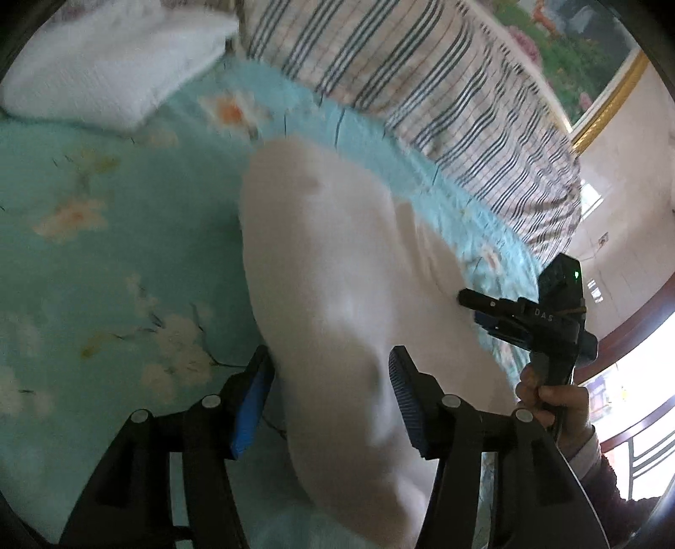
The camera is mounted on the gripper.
- 0.3 meters — is point (187, 206) closer than that to the camera? True or false?
- true
- 0.3 meters — is point (281, 192) closer than that to the camera? True or false?
- true
- 0.45 meters — is point (518, 319) closer than that to the camera? True or false?
- true
- 2 meters — is point (526, 276) closer than that to the camera? True or false?
- true
- 0.1 meters — is point (194, 297) closer than that to the camera? True or false?
- false
- 0.2 meters — is point (247, 76) closer than that to the camera? True or false?
- false
- How far apart are point (319, 94) and point (247, 76) in real space, point to point? [m]
- 0.141 meters
